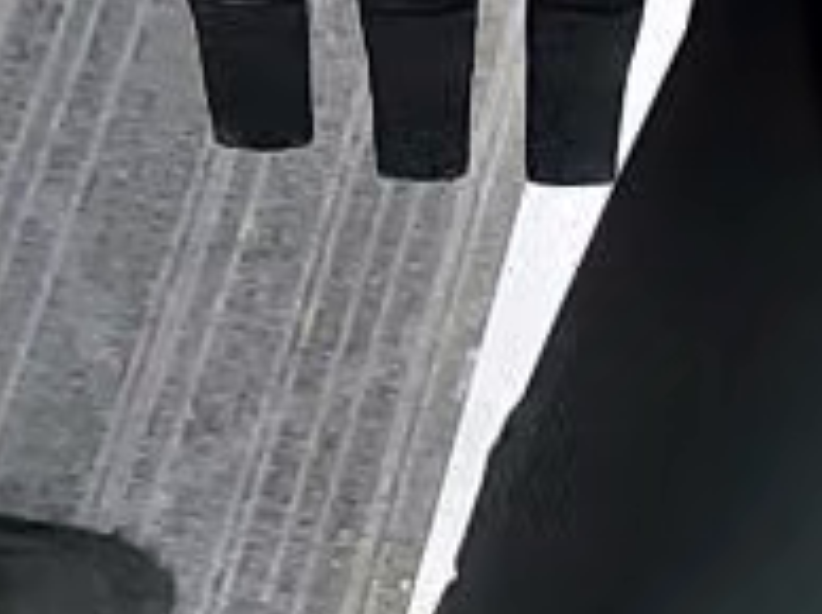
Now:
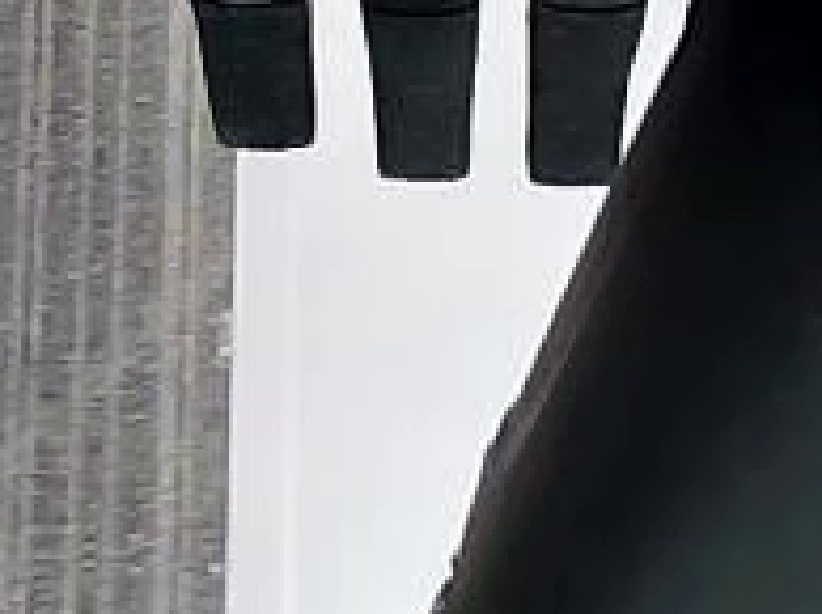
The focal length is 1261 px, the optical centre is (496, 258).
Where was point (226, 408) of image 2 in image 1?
[451, 439]
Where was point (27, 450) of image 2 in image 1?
[273, 429]
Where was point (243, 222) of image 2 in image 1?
[508, 272]
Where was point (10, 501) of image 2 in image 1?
[247, 470]
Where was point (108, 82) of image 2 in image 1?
hidden
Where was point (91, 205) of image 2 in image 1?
[381, 223]
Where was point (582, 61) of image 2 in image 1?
on the gripper
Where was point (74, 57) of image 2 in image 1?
hidden
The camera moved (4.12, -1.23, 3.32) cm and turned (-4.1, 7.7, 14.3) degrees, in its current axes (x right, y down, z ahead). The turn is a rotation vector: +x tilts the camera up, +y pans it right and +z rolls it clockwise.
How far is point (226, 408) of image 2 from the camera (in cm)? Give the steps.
Match in image 1: (451, 439)
Lens distortion: small
Corrected for the turn = (451, 439) rotated by (4.1, -7.7, -14.3) degrees = (318, 377)
Parallax in x = 318 − 226 = 92 px
Pixels from centre = 318 − 496 = -178 px
Depth = (focal length × move right − pixels from centre × move ahead) ÷ parallax = (1261 × 4.12 − (-178) × 3.32) ÷ 92 = (5195.32 − (-590.96)) ÷ 92 = 5786.28 ÷ 92 = 62.9 cm
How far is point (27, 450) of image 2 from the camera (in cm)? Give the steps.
Match in image 1: (273, 429)
Lens distortion: small
Corrected for the turn = (273, 429) rotated by (4.1, -7.7, -14.3) degrees = (137, 415)
Parallax in x = 137 − 27 = 110 px
Pixels from centre = 137 − 496 = -359 px
Depth = (focal length × move right − pixels from centre × move ahead) ÷ parallax = (1261 × 4.12 − (-359) × 3.32) ÷ 110 = (5195.32 − (-1191.88)) ÷ 110 = 6387.2 ÷ 110 = 58.1 cm
